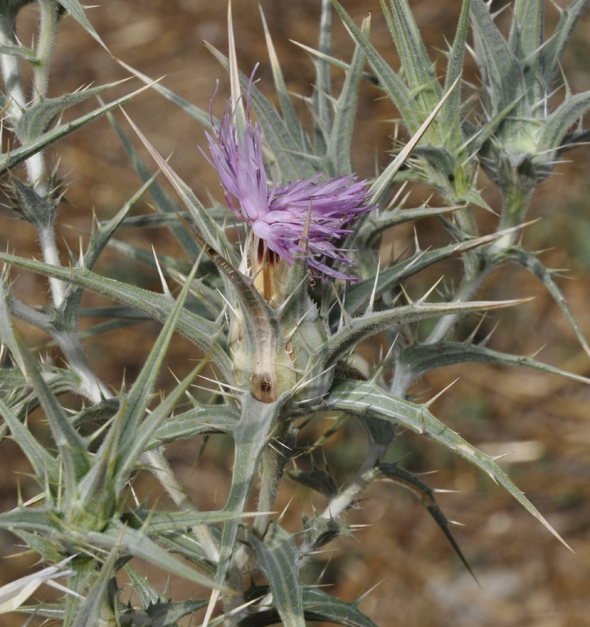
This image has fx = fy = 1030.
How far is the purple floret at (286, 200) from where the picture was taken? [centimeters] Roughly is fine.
That's 14 centimeters.
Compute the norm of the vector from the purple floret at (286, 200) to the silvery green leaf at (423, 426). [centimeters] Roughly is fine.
About 4 centimeters.
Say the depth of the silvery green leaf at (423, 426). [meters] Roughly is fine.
It's about 0.13 meters away.
